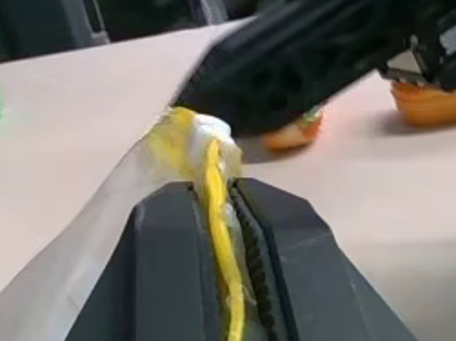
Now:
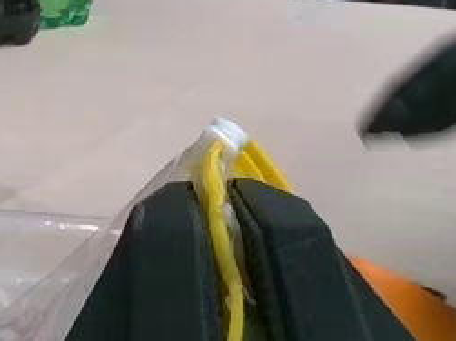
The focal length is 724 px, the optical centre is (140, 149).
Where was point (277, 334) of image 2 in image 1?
on the gripper
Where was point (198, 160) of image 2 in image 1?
on the gripper
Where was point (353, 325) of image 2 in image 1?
on the gripper
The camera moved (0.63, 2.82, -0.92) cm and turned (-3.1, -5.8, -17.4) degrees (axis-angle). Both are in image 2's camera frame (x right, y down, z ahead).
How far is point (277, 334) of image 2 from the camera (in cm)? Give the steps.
In image 1: it moves with the camera, so can't triangulate
Estimated depth ≈ 6.7 cm
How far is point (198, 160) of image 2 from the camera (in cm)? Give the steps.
In image 1: it moves with the camera, so can't triangulate
Estimated depth ≈ 10.2 cm
